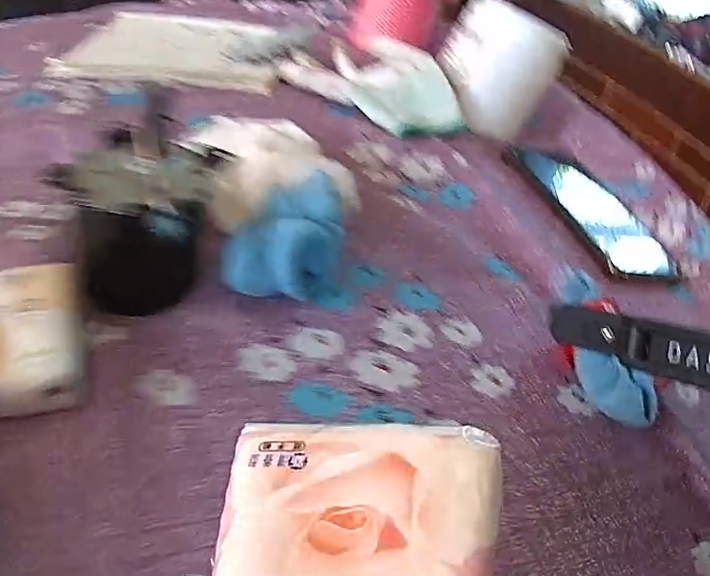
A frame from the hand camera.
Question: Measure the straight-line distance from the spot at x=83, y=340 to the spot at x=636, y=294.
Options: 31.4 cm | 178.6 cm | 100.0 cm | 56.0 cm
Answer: 31.4 cm

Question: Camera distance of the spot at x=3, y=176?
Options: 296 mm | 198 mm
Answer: 296 mm

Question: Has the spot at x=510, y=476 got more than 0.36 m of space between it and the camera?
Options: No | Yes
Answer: No

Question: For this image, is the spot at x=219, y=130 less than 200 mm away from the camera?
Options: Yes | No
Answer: No

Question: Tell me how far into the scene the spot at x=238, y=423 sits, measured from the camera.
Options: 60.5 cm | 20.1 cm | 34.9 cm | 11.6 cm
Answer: 20.1 cm

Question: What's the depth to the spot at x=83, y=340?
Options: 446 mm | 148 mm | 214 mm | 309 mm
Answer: 214 mm

